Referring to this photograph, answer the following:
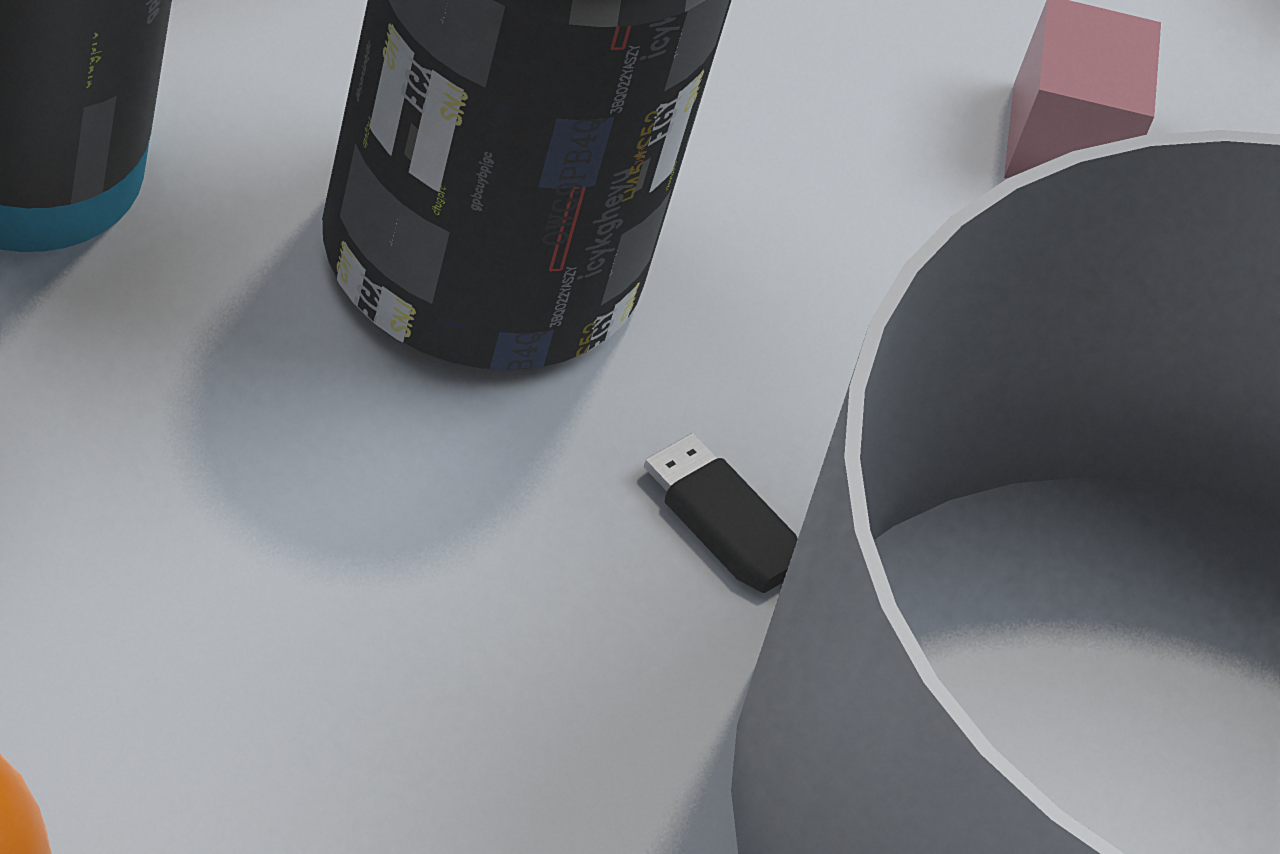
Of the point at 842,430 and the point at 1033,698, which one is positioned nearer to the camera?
the point at 842,430

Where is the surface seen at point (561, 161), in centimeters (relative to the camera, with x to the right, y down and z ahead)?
(-1.6, -5.5, 86.7)

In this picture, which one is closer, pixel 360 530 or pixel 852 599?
pixel 852 599

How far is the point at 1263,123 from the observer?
1025 millimetres

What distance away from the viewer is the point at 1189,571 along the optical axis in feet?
3.039

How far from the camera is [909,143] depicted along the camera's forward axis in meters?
0.997

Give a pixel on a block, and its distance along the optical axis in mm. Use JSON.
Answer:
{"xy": [1082, 83], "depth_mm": 976}

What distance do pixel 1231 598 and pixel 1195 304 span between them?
72 mm

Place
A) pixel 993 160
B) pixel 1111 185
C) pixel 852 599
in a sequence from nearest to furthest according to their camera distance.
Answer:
pixel 852 599
pixel 1111 185
pixel 993 160

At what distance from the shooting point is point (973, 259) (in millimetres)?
842

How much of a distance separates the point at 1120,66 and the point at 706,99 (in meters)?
0.099

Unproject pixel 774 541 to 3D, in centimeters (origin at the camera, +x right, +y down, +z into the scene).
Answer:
(2.9, 2.5, 90.4)

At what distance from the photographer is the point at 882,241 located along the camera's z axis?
0.975 meters

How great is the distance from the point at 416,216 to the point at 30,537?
0.350 ft

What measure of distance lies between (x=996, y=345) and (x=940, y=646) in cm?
6.8

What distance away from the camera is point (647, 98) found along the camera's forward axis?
0.860m

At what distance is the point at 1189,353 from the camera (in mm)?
906

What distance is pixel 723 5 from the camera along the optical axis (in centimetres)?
85.9
